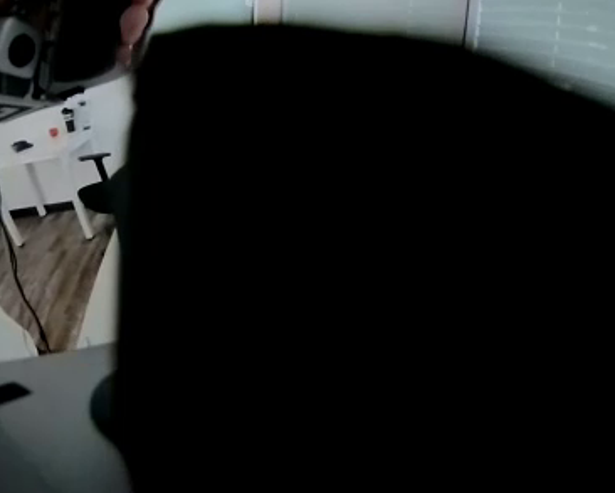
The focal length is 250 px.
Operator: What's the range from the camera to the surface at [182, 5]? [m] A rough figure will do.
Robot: 1.32 meters
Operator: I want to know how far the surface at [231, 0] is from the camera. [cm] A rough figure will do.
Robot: 141 centimeters
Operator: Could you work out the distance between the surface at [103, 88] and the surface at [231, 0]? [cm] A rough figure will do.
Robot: 122 centimeters
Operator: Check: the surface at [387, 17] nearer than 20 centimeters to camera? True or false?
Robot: False
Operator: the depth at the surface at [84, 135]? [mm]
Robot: 1418 millimeters
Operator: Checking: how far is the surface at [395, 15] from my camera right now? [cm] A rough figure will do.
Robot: 44 centimeters
